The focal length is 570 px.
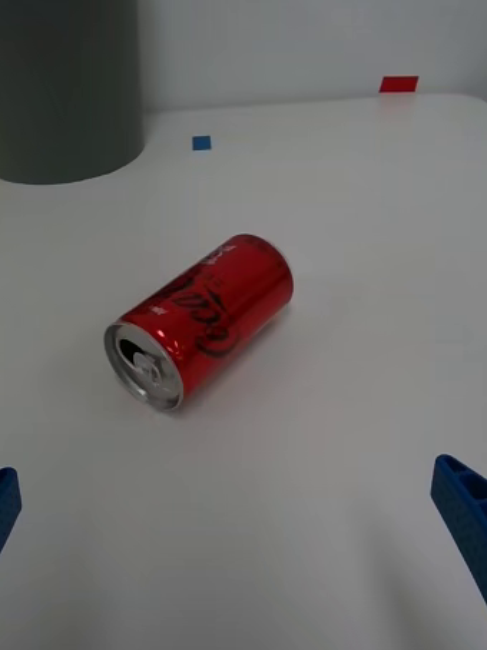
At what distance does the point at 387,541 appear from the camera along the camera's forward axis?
0.762 feet

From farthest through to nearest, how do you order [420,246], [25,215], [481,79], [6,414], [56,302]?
[481,79] > [25,215] > [420,246] > [56,302] > [6,414]

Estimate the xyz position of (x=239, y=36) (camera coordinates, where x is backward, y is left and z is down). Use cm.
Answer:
(-61.2, 0.4, -31.7)

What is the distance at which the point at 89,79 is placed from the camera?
456 mm

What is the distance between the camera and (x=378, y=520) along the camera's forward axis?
0.240m

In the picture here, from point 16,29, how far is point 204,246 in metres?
0.217

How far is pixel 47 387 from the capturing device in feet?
0.994

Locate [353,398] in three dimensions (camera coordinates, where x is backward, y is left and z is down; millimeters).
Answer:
(-294, -56, 38)

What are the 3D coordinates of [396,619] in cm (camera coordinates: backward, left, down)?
(-20.8, -5.6, 10.8)

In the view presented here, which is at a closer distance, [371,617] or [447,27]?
[371,617]

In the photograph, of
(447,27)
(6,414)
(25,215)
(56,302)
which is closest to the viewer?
(6,414)

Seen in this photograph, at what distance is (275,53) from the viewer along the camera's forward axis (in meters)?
0.629

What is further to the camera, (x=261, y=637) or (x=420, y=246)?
(x=420, y=246)

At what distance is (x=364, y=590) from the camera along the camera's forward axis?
0.217 m

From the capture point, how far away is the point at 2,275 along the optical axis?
0.389 m

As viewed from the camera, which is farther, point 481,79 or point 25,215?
point 481,79

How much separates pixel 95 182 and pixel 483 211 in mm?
330

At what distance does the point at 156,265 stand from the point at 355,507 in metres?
0.221

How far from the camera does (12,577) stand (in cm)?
22.1

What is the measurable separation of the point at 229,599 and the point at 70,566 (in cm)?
6.6

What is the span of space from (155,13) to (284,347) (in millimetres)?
447

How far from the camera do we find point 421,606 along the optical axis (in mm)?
212

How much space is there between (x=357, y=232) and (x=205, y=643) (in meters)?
0.306
